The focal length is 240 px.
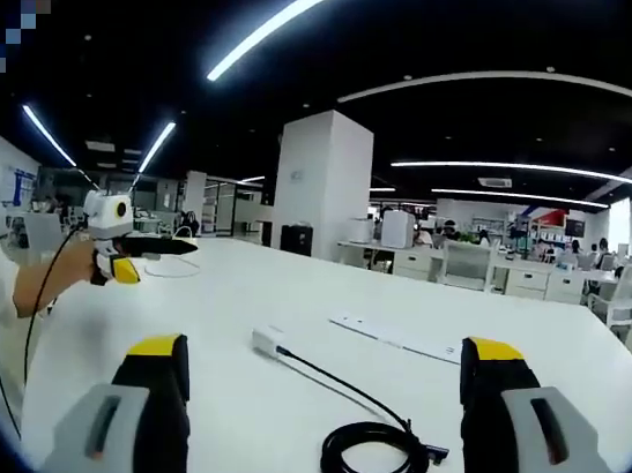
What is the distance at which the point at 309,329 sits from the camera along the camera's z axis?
1.461ft

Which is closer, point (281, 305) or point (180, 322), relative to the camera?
point (180, 322)

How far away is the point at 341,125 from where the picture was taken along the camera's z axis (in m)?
3.23

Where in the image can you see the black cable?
(374, 451)

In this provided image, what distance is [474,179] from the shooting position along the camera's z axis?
15.797ft

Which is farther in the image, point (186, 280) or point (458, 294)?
point (458, 294)

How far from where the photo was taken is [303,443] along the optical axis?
0.17m

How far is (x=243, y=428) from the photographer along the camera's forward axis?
0.581 feet

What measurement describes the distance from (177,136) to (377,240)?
173.03 inches

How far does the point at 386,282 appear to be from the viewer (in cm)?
89.4

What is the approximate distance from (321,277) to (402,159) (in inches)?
183.95

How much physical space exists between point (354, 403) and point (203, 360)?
0.21m

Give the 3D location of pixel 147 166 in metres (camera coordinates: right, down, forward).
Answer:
(-4.484, -1.837, 5.162)

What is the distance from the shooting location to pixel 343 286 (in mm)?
798

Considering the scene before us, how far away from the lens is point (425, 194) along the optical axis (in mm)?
5119

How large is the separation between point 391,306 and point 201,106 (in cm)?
398.2

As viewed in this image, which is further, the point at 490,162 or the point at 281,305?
the point at 490,162

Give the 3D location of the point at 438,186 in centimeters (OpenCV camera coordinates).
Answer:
(282.8, -116.7, 508.2)
